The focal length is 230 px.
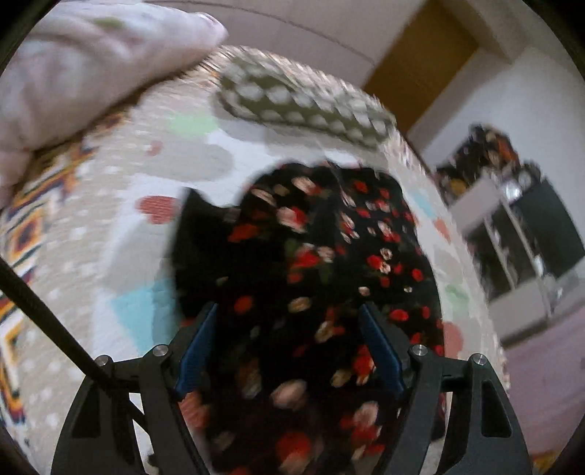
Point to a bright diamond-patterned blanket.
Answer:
(22, 227)

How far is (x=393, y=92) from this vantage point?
2067 millimetres

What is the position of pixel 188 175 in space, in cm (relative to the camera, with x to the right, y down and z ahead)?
(-12.5, -8.5, 24.8)

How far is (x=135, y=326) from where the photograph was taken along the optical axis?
0.141 metres

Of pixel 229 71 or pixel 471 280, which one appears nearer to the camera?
pixel 229 71

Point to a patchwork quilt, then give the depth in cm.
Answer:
(109, 227), 16.9 cm

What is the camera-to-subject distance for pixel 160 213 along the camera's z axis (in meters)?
0.205

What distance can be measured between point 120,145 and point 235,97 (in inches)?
8.21

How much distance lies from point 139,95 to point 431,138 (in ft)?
10.150

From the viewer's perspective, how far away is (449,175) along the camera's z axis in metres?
1.804

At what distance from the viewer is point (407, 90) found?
2007 millimetres

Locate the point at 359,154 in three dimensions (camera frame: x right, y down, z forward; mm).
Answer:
(157, -207, 468)

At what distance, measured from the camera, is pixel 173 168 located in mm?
243

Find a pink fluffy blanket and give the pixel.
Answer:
[91,73]

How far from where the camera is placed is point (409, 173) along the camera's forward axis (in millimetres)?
583

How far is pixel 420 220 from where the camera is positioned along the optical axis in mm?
434

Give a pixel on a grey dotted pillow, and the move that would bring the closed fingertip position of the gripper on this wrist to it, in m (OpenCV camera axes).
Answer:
(304,106), offset (0.026, -0.293, 0.232)

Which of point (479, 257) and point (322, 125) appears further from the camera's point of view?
point (479, 257)

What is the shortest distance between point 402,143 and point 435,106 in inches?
96.11

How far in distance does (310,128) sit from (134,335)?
45.2cm

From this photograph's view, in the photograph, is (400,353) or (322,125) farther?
(322,125)
